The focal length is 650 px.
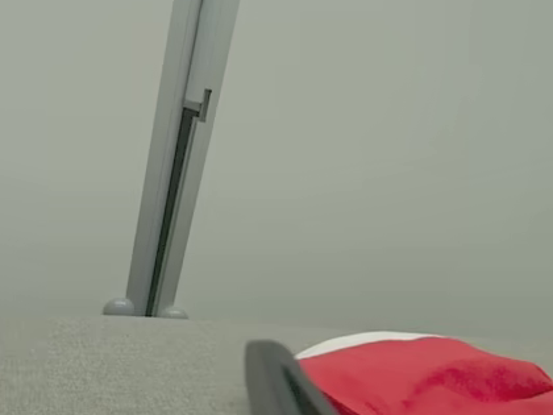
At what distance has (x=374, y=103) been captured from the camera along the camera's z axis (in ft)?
2.630

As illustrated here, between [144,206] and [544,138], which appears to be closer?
[144,206]

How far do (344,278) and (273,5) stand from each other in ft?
1.125

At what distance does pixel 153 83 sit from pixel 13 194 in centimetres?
19.5

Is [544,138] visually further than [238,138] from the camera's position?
Yes

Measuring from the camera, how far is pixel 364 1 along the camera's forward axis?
0.760 m

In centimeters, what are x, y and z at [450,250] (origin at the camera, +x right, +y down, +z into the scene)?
(22.2, 6.0, 90.6)

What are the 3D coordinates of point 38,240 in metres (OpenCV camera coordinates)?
(-0.270, 0.034, 0.717)

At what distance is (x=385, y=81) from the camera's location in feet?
2.617

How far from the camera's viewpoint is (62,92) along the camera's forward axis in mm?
681

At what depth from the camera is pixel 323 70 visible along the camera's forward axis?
2.519 ft

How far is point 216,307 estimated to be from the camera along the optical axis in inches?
31.86

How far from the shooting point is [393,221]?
0.861 metres

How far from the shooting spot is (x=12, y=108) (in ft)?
2.181

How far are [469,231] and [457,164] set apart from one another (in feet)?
0.313

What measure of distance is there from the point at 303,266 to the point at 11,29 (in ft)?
1.440

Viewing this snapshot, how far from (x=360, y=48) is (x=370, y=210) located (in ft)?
0.628

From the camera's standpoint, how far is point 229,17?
0.717m

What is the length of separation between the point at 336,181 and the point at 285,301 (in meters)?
0.162

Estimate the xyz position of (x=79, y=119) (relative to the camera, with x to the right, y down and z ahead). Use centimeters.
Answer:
(-21.0, -9.7, 69.6)
